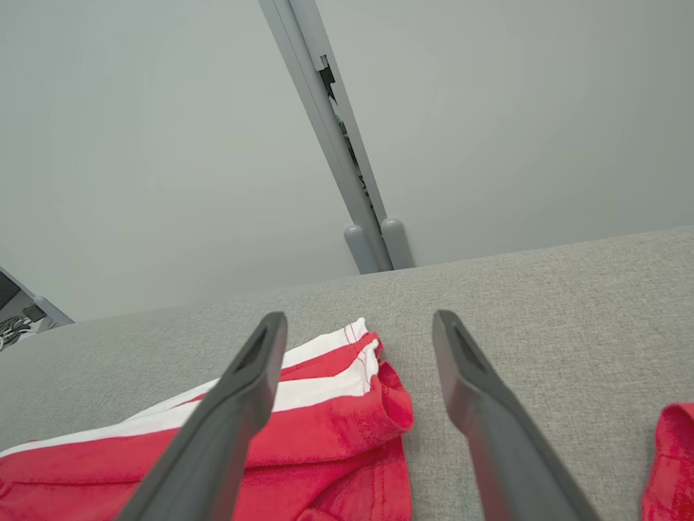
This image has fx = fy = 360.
By my estimate, the garment near (324, 451) is 17.1 centimeters from the camera.
Relative to the camera, point (555, 473) sits at a depth of 5.6 centimeters.
The front-to-back separation from point (550, 43) back to point (139, 125) is 18.3 centimeters.
Point (643, 329) has a depth from the camera of 19.7 centimeters.
In camera coordinates, point (162, 20) has a depth of 52.1 centimeters.
distance from point (550, 43) to the garment near (324, 451) is roughly 52.1 centimeters
Point (75, 84) has a depth from the camera of 60.3 centimeters.
In camera coordinates, point (386, 397) has a depth of 17.4 centimeters.
